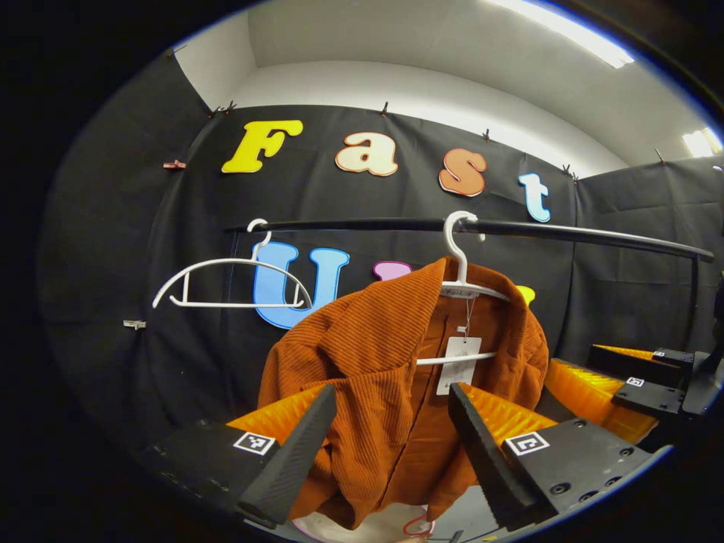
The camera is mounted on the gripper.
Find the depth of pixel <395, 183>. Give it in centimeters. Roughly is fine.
Depth: 80 centimeters.
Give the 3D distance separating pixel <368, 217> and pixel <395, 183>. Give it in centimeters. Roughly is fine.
Best guess: 18 centimeters.
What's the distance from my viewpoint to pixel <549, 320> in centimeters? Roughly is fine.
77 centimeters, roughly.
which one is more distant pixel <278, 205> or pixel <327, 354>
Pixel <278, 205>, I'd say.
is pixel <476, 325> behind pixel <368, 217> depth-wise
No
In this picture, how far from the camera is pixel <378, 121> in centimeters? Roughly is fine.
Somewhere near 83 centimeters.
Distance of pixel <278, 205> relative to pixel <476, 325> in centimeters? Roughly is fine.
approx 75 centimeters
